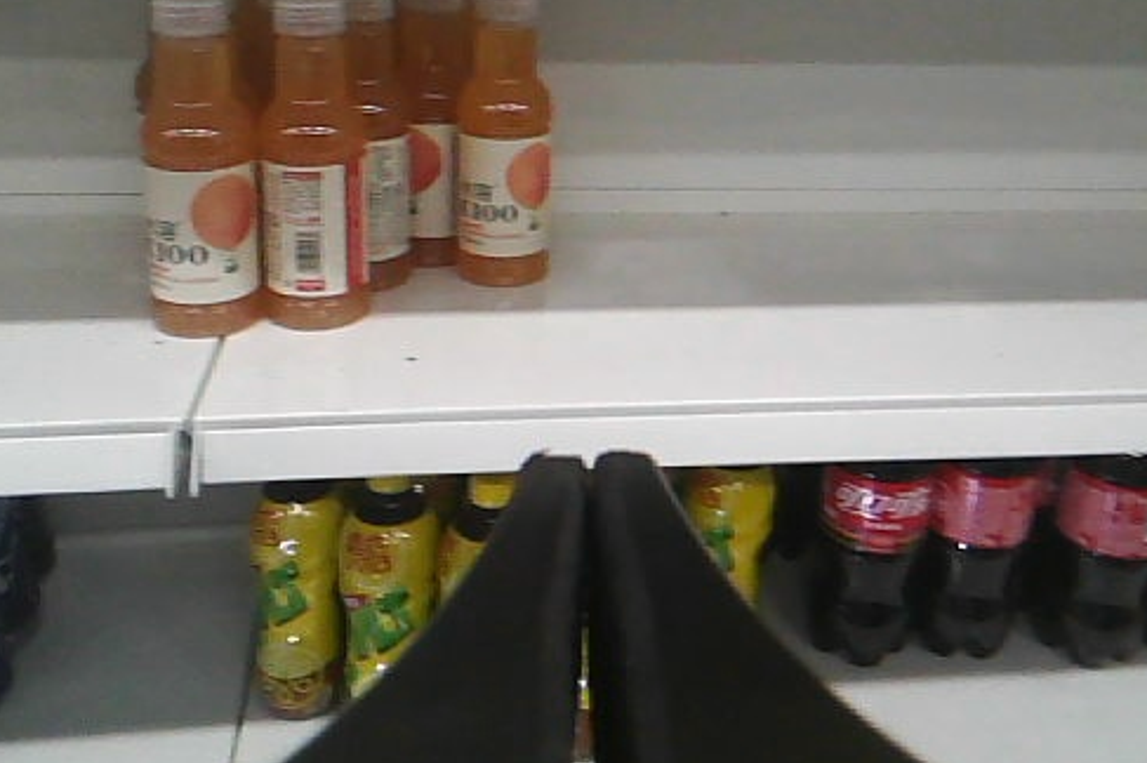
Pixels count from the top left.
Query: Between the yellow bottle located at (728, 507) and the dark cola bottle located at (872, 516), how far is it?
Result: 4.2 inches
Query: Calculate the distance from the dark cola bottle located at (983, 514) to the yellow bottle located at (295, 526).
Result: 19.2 inches
